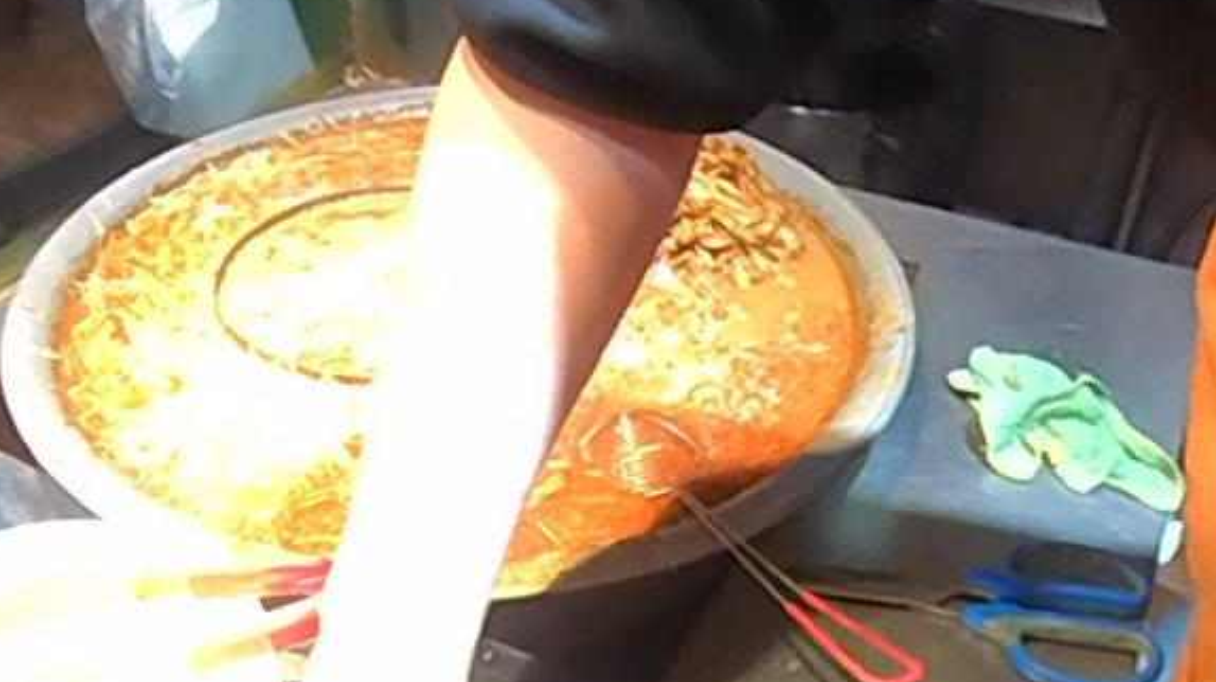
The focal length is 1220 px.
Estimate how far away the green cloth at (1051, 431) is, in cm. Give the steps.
Edge pixels: (947, 374), (1179, 508)
Physical size ≈ 16.6 cm
Size in pixels = √((1179 - 947)² + (508 - 374)²) = 268 px
Depth = focal length · physical size / size in pixels = 1220 · 16.6 / 268 = 75.6 cm
